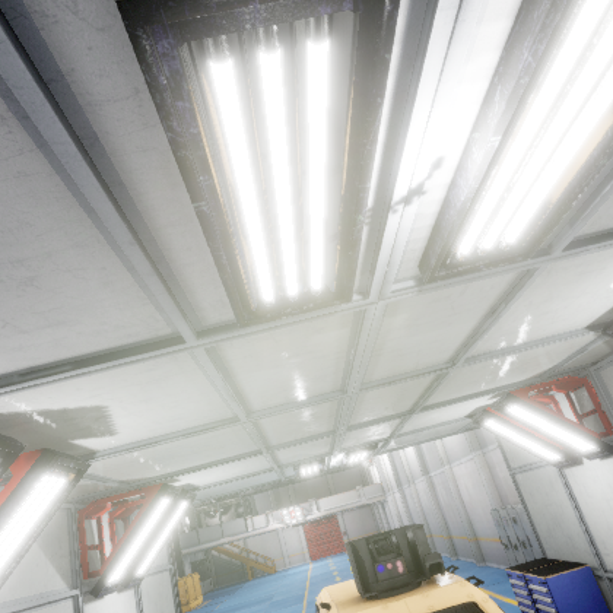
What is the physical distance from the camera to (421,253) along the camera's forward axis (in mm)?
2432

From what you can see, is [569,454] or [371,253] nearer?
[371,253]

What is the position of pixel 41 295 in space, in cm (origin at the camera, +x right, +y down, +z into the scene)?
(-108, -4, 192)

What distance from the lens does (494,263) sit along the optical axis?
248 centimetres

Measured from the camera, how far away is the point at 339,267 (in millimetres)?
2306

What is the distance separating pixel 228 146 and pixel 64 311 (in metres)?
1.14

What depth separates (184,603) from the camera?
101ft

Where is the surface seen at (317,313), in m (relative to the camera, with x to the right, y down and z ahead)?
(0.06, 0.05, 2.62)

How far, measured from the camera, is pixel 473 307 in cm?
334

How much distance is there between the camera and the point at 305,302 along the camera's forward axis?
2.37 meters

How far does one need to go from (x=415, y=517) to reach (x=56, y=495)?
28864 mm

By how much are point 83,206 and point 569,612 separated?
9103mm

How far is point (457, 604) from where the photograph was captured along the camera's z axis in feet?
12.7

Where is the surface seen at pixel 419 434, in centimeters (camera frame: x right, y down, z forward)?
(220, 251, 887)

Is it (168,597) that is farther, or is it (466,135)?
(168,597)

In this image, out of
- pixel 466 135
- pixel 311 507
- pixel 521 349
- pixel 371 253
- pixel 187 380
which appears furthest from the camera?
pixel 311 507

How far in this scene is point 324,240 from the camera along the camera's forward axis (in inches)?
79.9

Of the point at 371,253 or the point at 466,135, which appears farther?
the point at 371,253

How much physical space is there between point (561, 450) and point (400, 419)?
2.78 m

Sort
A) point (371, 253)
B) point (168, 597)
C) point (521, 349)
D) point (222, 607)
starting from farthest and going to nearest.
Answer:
point (222, 607), point (168, 597), point (521, 349), point (371, 253)

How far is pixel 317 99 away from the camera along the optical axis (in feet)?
4.35

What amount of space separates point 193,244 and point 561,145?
4.85 feet

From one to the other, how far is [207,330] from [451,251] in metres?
1.36
